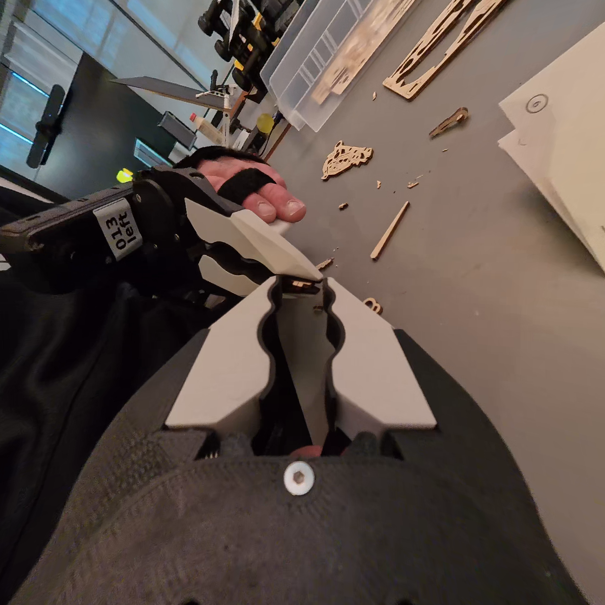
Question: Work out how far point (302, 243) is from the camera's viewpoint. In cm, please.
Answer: About 30.8 centimetres from the camera.

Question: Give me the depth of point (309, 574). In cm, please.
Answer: Its depth is about 3.9 centimetres.

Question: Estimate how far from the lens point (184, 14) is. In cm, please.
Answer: Looks like 346.4 centimetres.

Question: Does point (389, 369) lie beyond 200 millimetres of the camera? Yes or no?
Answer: no

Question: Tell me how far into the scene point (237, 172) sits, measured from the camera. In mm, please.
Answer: The camera is 187 millimetres from point (237, 172).

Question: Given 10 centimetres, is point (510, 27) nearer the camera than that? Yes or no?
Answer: no

